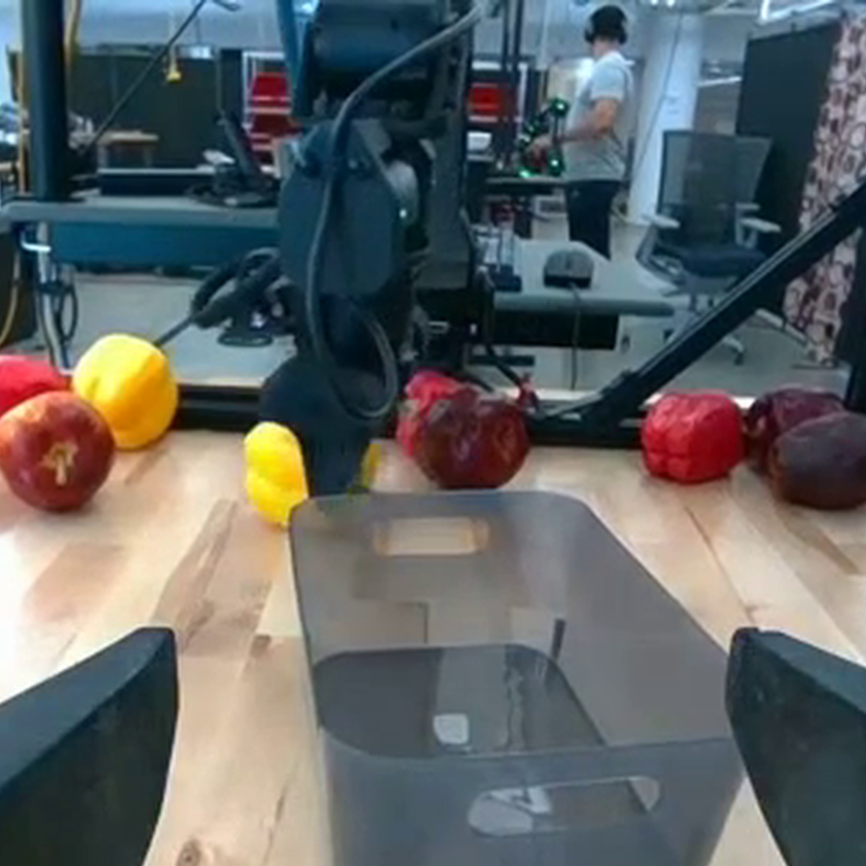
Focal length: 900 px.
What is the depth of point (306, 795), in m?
0.350
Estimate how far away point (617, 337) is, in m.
1.115
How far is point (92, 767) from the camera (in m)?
0.081
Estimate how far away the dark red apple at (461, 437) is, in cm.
63.3
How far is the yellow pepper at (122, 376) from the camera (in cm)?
70.3
